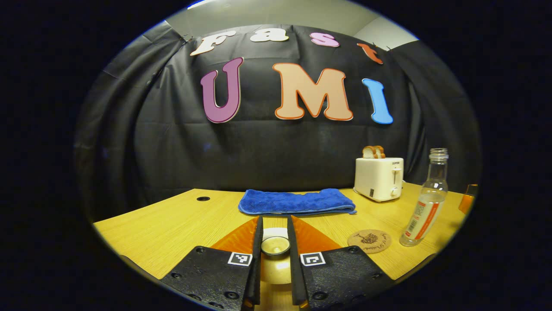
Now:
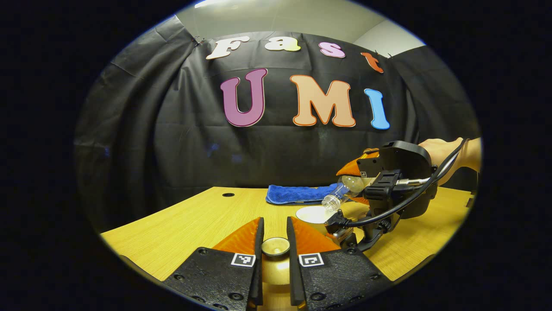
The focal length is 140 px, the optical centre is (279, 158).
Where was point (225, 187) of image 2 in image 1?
[204, 189]
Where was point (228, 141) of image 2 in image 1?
[207, 139]
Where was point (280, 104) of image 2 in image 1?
[262, 96]
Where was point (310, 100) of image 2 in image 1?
[297, 90]
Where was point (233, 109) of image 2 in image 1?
[211, 104]
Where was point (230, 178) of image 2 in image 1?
[210, 179]
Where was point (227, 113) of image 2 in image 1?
[205, 109]
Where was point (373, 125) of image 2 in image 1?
[374, 119]
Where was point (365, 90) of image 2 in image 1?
[364, 80]
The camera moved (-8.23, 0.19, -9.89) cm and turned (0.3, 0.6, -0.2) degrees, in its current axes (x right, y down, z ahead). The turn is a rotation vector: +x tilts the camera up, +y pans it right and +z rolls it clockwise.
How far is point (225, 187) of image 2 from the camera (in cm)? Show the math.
In image 1: (204, 189)
Lens distortion: too large to triangulate
Depth by eye ~ 70.4 cm
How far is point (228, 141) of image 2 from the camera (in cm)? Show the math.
In image 1: (207, 139)
Lens distortion: too large to triangulate
Depth by eye ~ 67.6 cm
